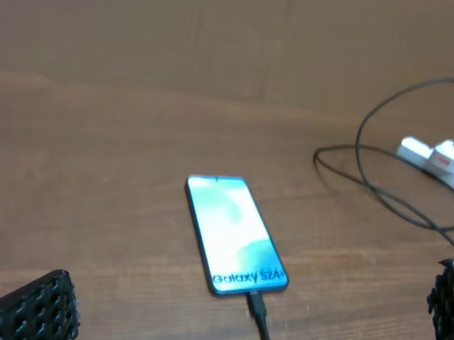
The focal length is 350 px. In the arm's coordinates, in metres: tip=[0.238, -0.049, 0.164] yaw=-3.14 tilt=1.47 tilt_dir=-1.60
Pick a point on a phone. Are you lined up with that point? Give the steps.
Phone: pixel (241, 260)
Where the gripper would land if lowered vertically: below the picture
Error right in the picture ≈ 0.046 m
Error up in the picture ≈ 0.169 m
Picture right, in the arm's axes = (cos(yaw), sin(yaw)) = (cos(-3.14), sin(-3.14)) = (-1.000, -0.002)
Picture up, in the arm's axes = (-sin(yaw), cos(yaw)) = (0.002, -1.000)
Move = error right × picture right + error up × picture up = 0.046 × (-1.000, -0.002) + 0.169 × (0.002, -1.000) = (-0.046, -0.169) m
Goal = tip + move = (0.238, -0.049) + (-0.046, -0.169) = (0.192, -0.218) m
Distance to move = √((-0.046)² + (-0.169)²) = 0.175 m
Lined up (within 0.02 m)? 0.175 ≥ 0.02, so no
